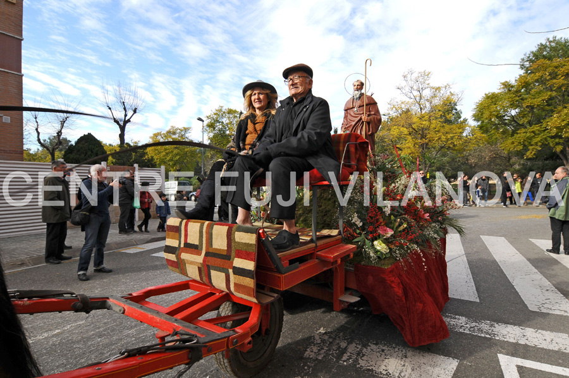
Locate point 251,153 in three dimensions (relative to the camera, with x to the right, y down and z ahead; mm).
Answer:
(-308, -332, 2953)

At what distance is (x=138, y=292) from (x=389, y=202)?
2.42m

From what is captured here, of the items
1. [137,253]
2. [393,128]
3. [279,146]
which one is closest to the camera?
[279,146]

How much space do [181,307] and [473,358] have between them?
96.8 inches

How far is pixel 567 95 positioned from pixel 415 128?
10.1 m

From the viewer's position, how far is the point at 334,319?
341cm

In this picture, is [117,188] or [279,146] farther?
[117,188]

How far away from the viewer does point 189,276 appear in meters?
2.50

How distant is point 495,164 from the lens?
34.6 m

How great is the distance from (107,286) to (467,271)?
589 centimetres

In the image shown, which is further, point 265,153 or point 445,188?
point 445,188

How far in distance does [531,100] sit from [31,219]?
1085 inches

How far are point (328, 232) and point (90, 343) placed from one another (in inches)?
98.6

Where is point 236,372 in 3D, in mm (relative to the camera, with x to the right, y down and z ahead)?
(-334, 1267, 2150)

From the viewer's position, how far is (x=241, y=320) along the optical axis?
2322 millimetres

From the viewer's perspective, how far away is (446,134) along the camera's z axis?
2261cm

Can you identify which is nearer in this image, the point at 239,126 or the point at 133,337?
the point at 133,337

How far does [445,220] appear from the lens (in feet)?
13.2

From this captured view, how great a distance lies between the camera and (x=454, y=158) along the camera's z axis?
111 ft

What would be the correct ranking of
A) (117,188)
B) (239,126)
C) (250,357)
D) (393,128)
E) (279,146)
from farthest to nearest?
(393,128) → (117,188) → (239,126) → (279,146) → (250,357)

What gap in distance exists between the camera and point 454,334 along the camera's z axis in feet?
10.2

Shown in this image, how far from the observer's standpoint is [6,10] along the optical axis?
13586 millimetres

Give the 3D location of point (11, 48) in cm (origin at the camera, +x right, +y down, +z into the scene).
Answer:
(-1018, -524, 1161)
